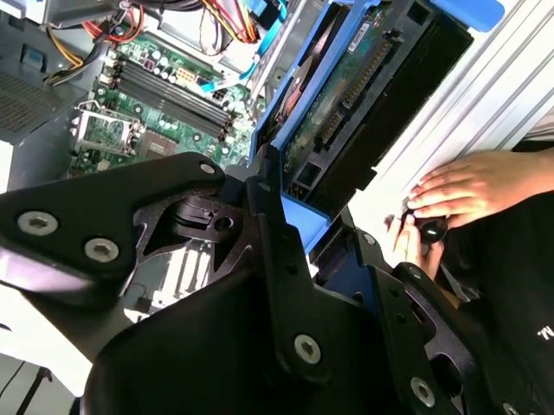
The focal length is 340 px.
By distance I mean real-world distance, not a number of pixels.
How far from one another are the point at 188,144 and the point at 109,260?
1.271 ft

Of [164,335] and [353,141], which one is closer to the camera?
[164,335]

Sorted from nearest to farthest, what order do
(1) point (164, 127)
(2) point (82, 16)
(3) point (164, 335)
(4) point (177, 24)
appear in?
(3) point (164, 335), (2) point (82, 16), (4) point (177, 24), (1) point (164, 127)

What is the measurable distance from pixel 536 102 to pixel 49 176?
0.61 metres

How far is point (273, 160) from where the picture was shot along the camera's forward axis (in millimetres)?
142

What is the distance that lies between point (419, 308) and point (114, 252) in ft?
0.31

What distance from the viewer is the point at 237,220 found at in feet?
0.37

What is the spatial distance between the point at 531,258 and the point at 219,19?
61.3 cm

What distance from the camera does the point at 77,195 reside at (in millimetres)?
75

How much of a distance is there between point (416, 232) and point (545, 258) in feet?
0.83

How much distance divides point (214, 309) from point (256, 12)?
6.97 inches

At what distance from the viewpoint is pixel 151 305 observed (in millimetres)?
395

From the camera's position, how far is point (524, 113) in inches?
17.52

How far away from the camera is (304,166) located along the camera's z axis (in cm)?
13.6

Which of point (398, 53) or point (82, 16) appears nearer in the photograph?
point (398, 53)

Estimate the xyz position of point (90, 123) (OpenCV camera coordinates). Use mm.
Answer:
(-222, -99, 406)

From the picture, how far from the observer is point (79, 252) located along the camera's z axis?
0.211 feet

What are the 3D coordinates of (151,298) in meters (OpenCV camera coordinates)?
(-0.147, 0.110, 0.402)

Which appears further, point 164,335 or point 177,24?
point 177,24

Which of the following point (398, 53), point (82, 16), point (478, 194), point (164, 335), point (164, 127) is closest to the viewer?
point (164, 335)

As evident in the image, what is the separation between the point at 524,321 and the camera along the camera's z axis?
0.58 meters

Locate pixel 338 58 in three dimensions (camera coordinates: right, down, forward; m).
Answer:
(0.024, -0.057, 0.132)

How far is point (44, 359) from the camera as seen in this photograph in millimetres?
69
